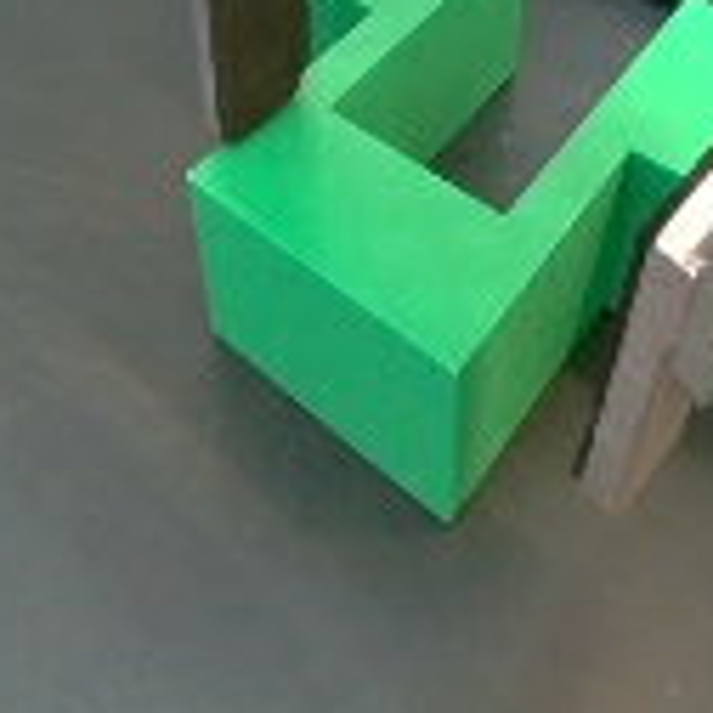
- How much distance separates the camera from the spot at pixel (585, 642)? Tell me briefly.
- Maybe 14.4 cm.
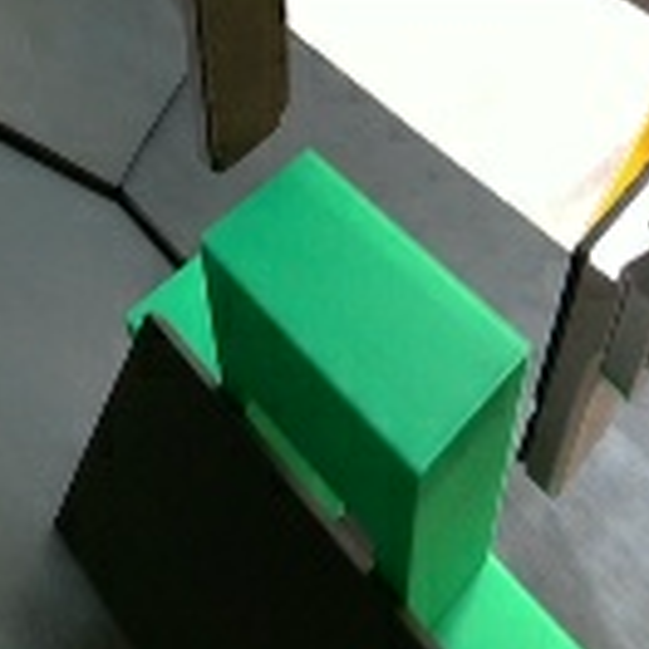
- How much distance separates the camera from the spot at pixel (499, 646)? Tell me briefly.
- Maybe 16.7 cm.
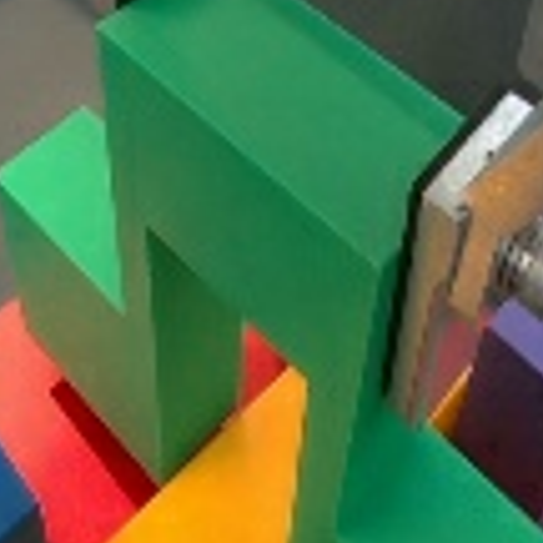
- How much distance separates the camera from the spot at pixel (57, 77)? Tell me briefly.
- Maybe 42.1 cm.
